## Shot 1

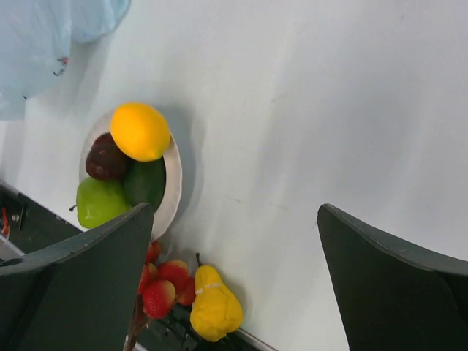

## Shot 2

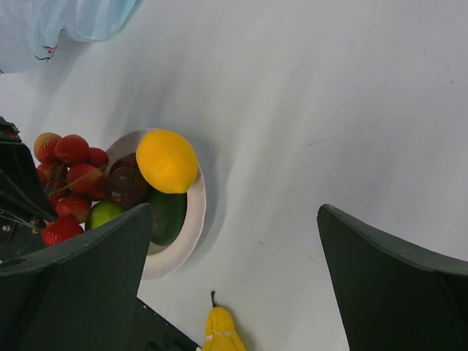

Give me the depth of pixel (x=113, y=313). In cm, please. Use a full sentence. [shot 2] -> The depth of pixel (x=113, y=313) is 10.4 centimetres.
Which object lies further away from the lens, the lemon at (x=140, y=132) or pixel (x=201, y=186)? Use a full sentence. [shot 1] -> In terms of distance to the camera, between the lemon at (x=140, y=132) and pixel (x=201, y=186) the larger belongs to pixel (x=201, y=186).
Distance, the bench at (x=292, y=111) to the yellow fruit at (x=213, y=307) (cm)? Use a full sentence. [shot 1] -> The estimated distance from the yellow fruit at (x=213, y=307) to the bench at (x=292, y=111) is 25.3 centimetres.
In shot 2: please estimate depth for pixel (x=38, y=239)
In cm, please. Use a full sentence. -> Pixel (x=38, y=239) sits 52.8 centimetres from the camera.
